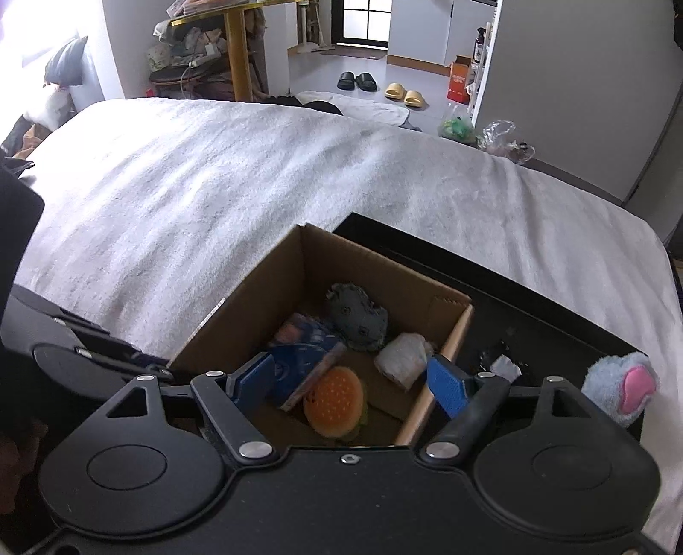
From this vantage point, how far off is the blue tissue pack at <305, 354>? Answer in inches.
9.5 in or so.
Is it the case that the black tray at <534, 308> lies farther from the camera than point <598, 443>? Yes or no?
Yes.
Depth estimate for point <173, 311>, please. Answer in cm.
Roughly 29.9 cm.
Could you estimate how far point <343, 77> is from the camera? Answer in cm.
Maybe 168.2 cm.
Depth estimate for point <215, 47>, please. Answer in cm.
Somewhere near 105.2 cm.
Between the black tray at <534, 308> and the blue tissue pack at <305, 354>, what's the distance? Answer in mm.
About 235 mm, straight-line.
